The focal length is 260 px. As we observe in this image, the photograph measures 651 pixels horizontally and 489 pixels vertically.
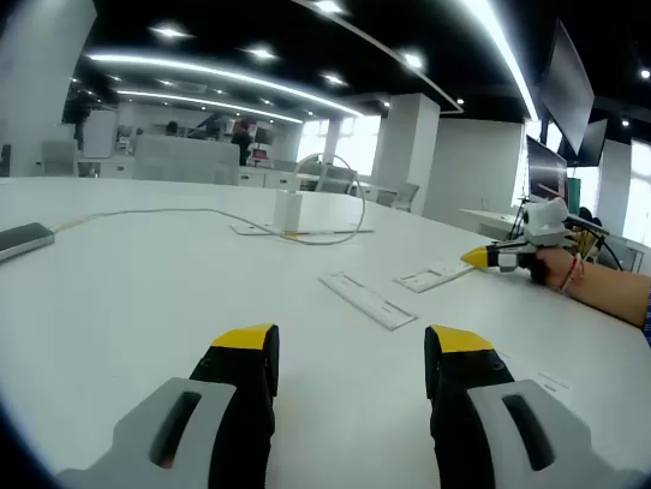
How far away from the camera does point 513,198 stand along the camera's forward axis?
316.6 centimetres

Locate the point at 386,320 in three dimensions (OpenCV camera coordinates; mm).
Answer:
(52, 67, 213)

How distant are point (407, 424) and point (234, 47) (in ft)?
15.108

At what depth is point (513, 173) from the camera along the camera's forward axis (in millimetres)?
3126

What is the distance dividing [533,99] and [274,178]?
11.191 feet

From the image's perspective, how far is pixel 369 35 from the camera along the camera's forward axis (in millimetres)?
2198

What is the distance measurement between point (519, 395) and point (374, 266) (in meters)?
0.297

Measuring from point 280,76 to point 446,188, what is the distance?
3740 mm

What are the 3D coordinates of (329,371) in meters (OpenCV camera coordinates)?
(0.001, 0.080, 0.145)

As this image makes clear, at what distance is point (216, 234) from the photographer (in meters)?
0.374

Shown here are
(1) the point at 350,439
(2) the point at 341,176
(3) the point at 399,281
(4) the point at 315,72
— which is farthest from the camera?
(4) the point at 315,72

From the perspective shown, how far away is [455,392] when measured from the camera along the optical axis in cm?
6.3

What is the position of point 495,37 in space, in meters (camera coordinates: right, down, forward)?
(1.551, -1.930, 1.376)

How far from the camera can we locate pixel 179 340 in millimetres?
143

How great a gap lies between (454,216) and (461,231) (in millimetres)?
3714

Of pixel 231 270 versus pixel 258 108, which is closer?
pixel 231 270

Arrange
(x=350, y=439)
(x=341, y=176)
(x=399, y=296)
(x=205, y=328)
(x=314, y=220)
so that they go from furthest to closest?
(x=341, y=176) → (x=314, y=220) → (x=399, y=296) → (x=205, y=328) → (x=350, y=439)

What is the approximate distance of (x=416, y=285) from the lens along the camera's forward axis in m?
0.292

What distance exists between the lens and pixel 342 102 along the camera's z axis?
469.0 cm

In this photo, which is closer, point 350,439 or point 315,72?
point 350,439

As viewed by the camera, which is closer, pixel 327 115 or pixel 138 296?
pixel 138 296

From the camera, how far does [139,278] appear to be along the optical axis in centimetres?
20.0

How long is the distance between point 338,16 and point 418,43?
1.058 m
